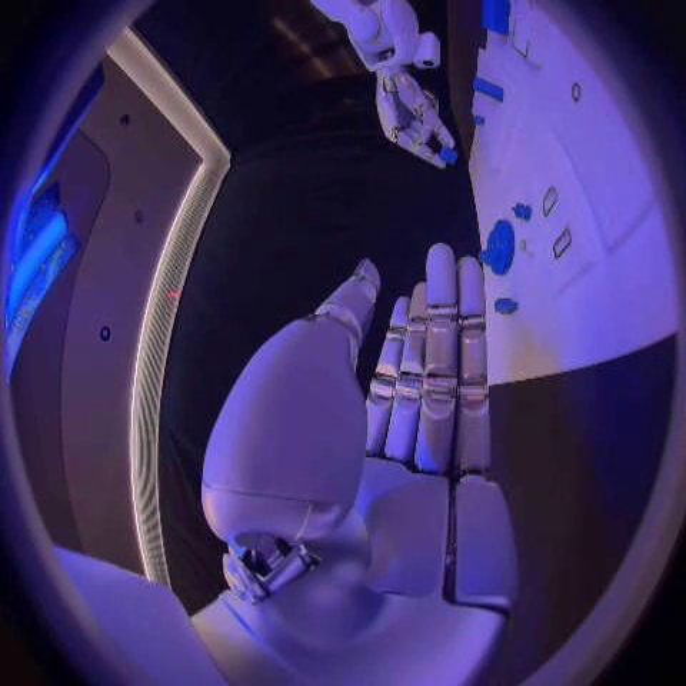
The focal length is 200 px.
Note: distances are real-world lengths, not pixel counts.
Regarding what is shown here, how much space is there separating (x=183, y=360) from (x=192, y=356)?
0.324ft

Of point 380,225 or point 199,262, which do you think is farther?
point 199,262

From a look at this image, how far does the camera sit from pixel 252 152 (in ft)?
3.33

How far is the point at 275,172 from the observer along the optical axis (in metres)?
0.88

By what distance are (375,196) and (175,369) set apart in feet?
4.21

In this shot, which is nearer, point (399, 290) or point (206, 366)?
point (399, 290)

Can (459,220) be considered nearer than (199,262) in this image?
Yes

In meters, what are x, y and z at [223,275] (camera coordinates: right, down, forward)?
(-0.621, -0.275, 0.851)

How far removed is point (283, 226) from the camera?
774mm

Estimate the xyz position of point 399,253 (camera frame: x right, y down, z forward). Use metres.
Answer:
(0.176, -0.236, 0.603)

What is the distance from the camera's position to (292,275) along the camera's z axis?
2.343 feet

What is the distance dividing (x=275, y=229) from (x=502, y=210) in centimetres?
84.4

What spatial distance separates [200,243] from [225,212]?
0.24m

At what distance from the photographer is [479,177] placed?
247 millimetres

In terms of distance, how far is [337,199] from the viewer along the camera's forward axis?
0.72m

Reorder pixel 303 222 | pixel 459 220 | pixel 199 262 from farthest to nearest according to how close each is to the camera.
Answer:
pixel 199 262
pixel 303 222
pixel 459 220

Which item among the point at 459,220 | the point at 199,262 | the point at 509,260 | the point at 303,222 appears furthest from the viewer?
the point at 199,262

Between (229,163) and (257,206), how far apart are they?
2.404ft

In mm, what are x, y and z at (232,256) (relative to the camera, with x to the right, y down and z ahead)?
(-579, -351, 854)

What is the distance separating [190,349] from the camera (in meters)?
0.85

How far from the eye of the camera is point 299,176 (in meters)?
0.81

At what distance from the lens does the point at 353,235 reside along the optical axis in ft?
2.18

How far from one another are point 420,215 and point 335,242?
323 millimetres
